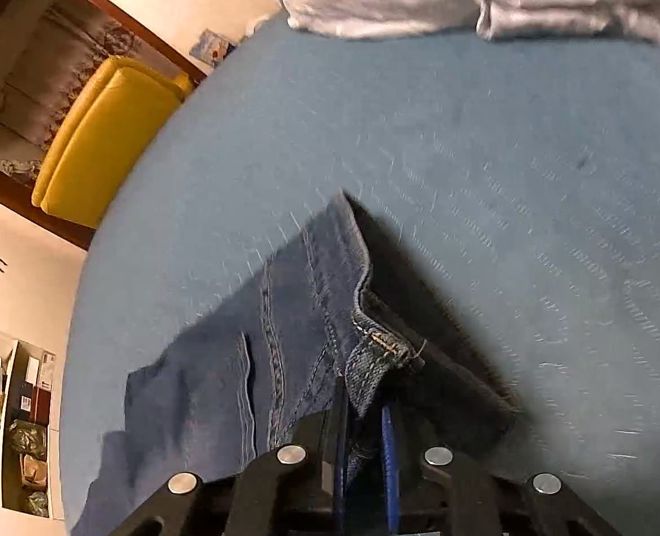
(1) What is the distance between the camera and the spot at (148,407)? No need to be exact. Tell me briefly.
Solution: It's about 36 cm away.
(2) the spot at (405,466) further than 16 cm from cam
Solution: Nope.
(3) what is distance of the spot at (401,270) to the camera
No need to be exact. Tell me briefly.
Solution: Its depth is about 23 cm.
(4) The spot at (203,175) is how far from the camera? No need to be exact. Tell me briefly.
Solution: It's 60 cm away.
